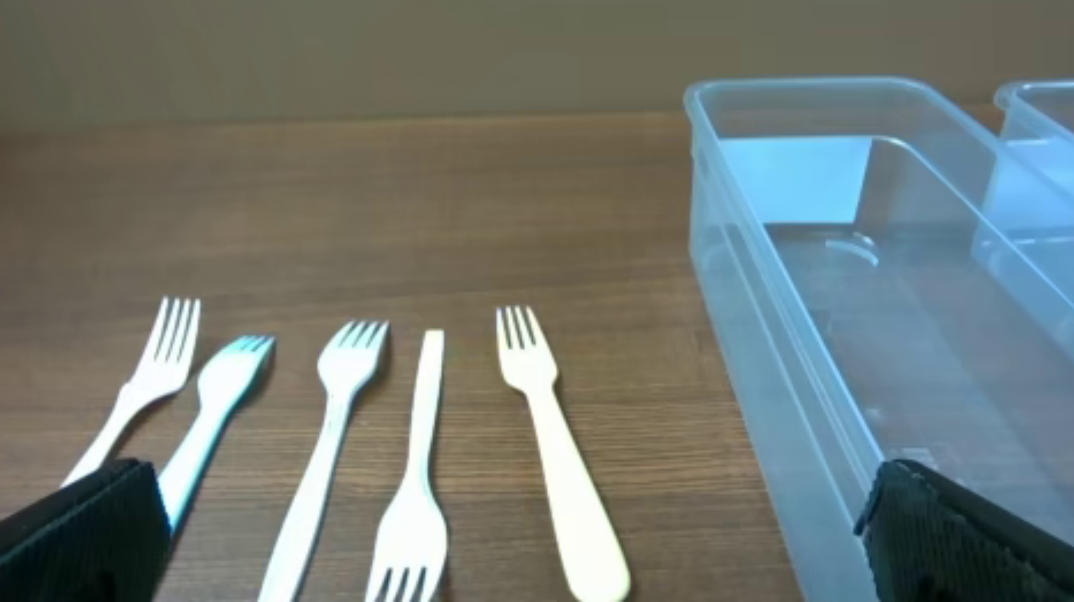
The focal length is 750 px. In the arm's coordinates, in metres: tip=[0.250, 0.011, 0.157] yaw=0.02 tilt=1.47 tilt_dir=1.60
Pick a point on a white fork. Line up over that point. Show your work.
White fork: at (410, 552)
Where the gripper would land: below the image
Error right in the image: about -0.046 m
Error up in the image: about 0.108 m
Image right, in the arm's axes = (cos(yaw), sin(yaw)) = (cos(0.02), sin(0.02)) = (1.000, 0.020)
Image up, in the arm's axes = (-sin(yaw), cos(yaw)) = (-0.020, 1.000)
Move = error right * image right + error up * image up = -0.046 * (1.000, 0.020) + 0.108 * (-0.020, 1.000) = (-0.048, 0.107) m
Target = tip + move = (0.250, 0.011) + (-0.048, 0.107) = (0.202, 0.118) m
Length of the move = sqrt((-0.048)^2 + 0.107^2) = 0.117 m
Lined up already (within 0.02 m)? 0.117 >= 0.02, so no
